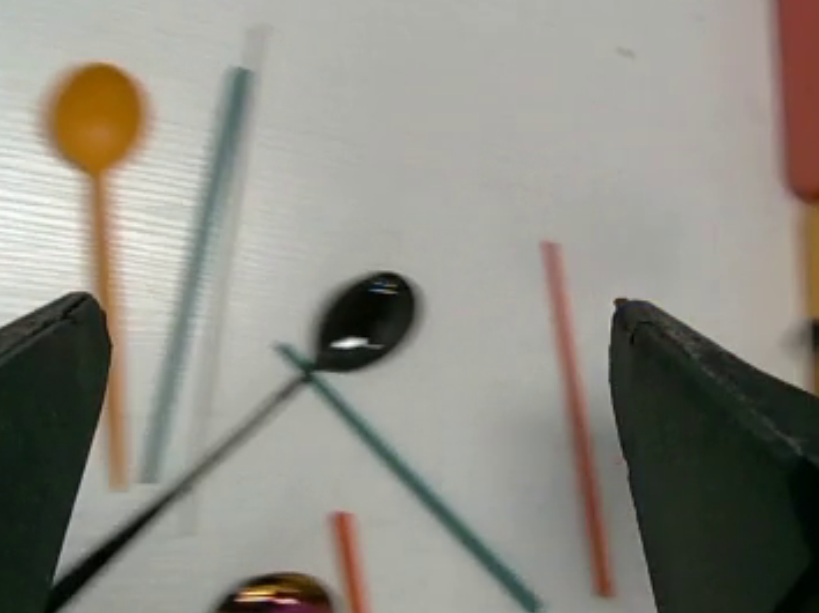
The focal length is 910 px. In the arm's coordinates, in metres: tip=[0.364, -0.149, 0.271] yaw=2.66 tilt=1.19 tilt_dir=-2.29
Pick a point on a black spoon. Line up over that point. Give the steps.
Black spoon: pixel (366, 322)
Spot straight below the gripper: (61, 389)
Error right in the image ≈ 0.127 m
Error up in the image ≈ 0.033 m
Image right, in the arm's axes = (cos(yaw), sin(yaw)) = (cos(2.66), sin(2.66)) = (-0.886, 0.463)
Image up, in the arm's axes = (-sin(yaw), cos(yaw)) = (-0.463, -0.886)
Move = error right * image right + error up * image up = 0.127 * (-0.886, 0.463) + 0.033 * (-0.463, -0.886) = (-0.128, 0.030) m
Target = tip + move = (0.364, -0.149) + (-0.128, 0.030) = (0.236, -0.119) m
Distance to move = sqrt((-0.128)^2 + 0.030^2) = 0.131 m
Lined up to begin with (within 0.02 m)? 0.131 >= 0.02, so no
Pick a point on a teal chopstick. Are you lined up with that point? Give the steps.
Teal chopstick: pixel (299, 362)
Spot straight below the gripper: (61, 389)
Error right in the image ≈ 0.105 m
Error up in the image ≈ 0.015 m
Image right, in the arm's axes = (cos(yaw), sin(yaw)) = (cos(2.66), sin(2.66)) = (-0.886, 0.463)
Image up, in the arm's axes = (-sin(yaw), cos(yaw)) = (-0.463, -0.886)
Move = error right * image right + error up * image up = 0.105 * (-0.886, 0.463) + 0.015 * (-0.463, -0.886) = (-0.100, 0.035) m
Target = tip + move = (0.364, -0.149) + (-0.100, 0.035) = (0.264, -0.114) m
Distance to move = sqrt((-0.100)^2 + 0.035^2) = 0.106 m
Lined up (within 0.02 m)? 0.106 >= 0.02, so no
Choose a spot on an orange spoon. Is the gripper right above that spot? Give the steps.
Orange spoon: pixel (98, 114)
Spot straight below the gripper: (61, 389)
Error right in the image ≈ 0.003 m
Error up in the image ≈ 0.113 m
Image right, in the arm's axes = (cos(yaw), sin(yaw)) = (cos(2.66), sin(2.66)) = (-0.886, 0.463)
Image up, in the arm's axes = (-sin(yaw), cos(yaw)) = (-0.463, -0.886)
Move = error right * image right + error up * image up = 0.003 * (-0.886, 0.463) + 0.113 * (-0.463, -0.886) = (-0.055, -0.099) m
Target = tip + move = (0.364, -0.149) + (-0.055, -0.099) = (0.309, -0.248) m
Distance to move = sqrt((-0.055)^2 + (-0.099)^2) = 0.113 m
Lined up (within 0.02 m)? 0.113 >= 0.02, so no
